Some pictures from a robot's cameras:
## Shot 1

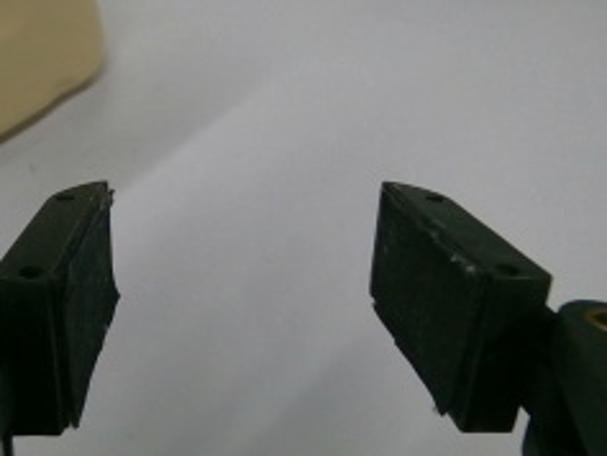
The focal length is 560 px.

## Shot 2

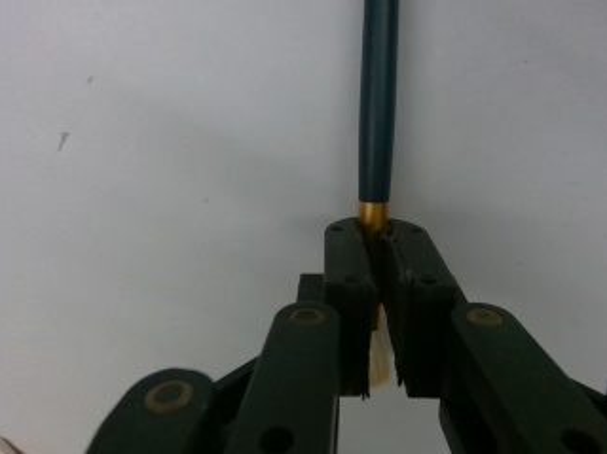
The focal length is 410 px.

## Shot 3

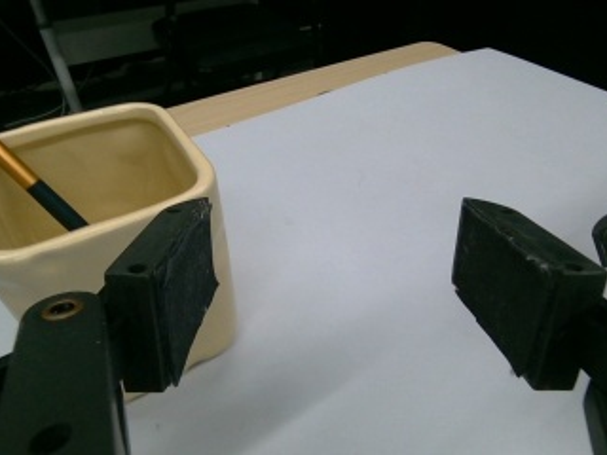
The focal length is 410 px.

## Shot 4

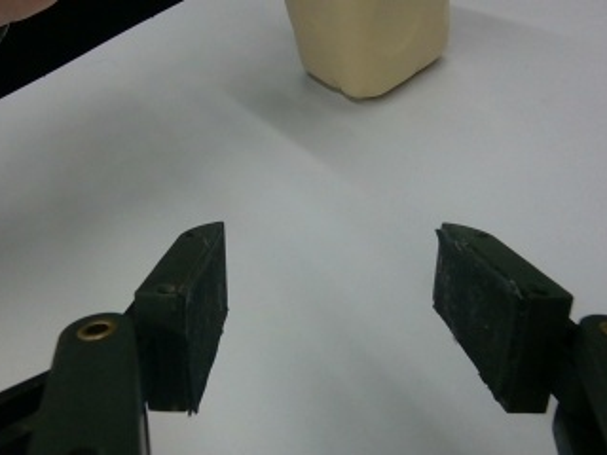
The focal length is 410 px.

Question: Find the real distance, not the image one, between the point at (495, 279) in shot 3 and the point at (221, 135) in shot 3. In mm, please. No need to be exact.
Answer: 323 millimeters

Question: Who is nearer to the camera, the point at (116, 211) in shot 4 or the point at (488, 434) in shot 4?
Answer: The point at (488, 434) in shot 4

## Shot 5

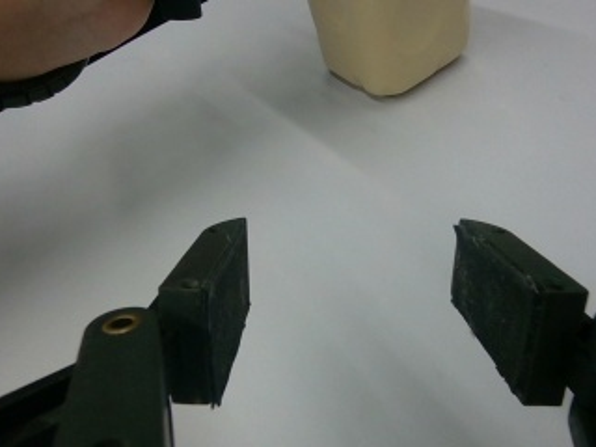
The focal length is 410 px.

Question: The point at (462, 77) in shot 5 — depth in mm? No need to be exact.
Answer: 255 millimeters

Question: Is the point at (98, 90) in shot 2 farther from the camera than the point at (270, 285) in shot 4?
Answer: No

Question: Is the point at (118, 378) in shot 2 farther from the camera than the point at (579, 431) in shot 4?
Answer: Yes

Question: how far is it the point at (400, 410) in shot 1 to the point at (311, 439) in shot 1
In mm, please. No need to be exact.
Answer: 28 millimeters

